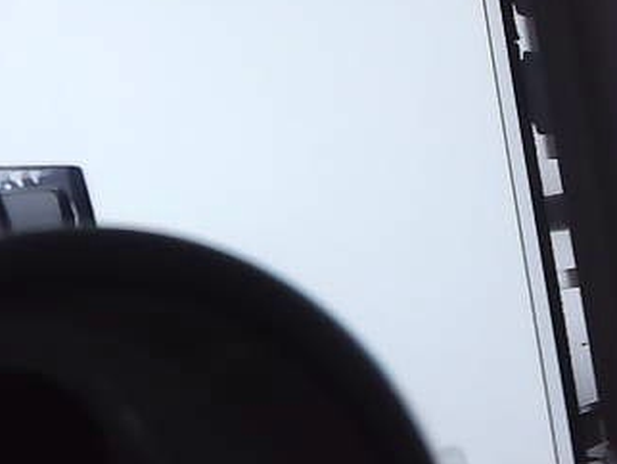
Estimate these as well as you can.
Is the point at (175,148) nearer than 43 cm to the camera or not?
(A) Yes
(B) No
A

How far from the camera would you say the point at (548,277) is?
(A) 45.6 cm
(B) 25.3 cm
A

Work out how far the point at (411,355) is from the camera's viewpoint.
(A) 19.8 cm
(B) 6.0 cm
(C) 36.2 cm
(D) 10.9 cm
C

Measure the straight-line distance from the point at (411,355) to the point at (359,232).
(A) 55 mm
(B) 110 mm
A

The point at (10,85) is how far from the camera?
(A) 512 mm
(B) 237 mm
B

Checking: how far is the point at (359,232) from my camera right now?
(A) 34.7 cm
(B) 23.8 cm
A

